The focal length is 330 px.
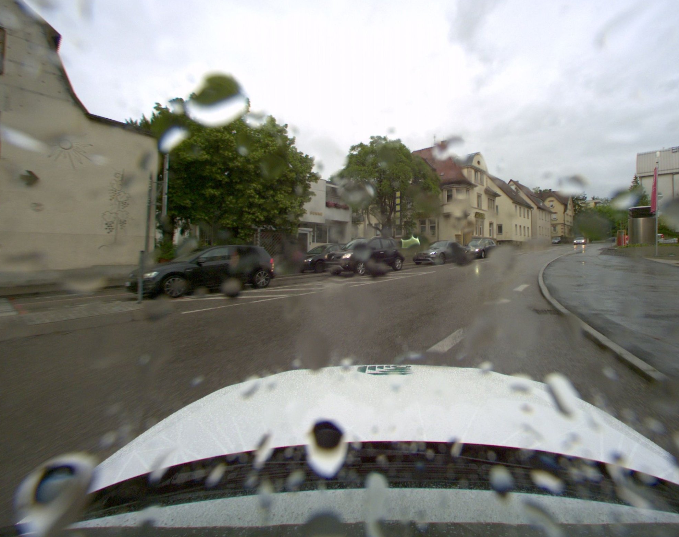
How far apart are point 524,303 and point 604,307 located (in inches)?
59.6

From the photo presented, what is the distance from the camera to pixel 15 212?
13465 mm

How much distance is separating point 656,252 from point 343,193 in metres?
25.7

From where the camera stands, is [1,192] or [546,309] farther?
[1,192]

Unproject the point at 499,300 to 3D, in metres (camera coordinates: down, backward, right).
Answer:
(0.75, -7.56, 3.81)

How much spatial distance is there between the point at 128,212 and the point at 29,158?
136 inches

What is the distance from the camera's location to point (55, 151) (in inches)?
551

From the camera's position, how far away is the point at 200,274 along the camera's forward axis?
32.9ft

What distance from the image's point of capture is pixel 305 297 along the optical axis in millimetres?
8793

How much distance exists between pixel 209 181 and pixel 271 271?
9397mm

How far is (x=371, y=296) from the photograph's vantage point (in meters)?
8.59

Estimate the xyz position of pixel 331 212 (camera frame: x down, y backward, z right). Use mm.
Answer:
(-5276, -31467, -583)

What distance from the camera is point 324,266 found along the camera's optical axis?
17.8 m

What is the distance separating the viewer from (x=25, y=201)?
44.7 ft

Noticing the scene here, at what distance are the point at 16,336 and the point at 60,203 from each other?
10899mm

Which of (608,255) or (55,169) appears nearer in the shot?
(55,169)

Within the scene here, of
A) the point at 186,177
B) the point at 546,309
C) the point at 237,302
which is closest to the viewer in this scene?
the point at 546,309

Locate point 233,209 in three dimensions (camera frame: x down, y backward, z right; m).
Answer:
(-3.35, -19.40, -5.85)

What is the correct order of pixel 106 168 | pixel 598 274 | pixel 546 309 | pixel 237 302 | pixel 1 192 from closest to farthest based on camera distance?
pixel 546 309 < pixel 237 302 < pixel 598 274 < pixel 1 192 < pixel 106 168

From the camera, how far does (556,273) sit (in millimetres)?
11492

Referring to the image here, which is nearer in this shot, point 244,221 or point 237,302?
point 237,302

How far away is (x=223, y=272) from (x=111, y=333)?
4.64 metres

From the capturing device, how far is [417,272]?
556 inches
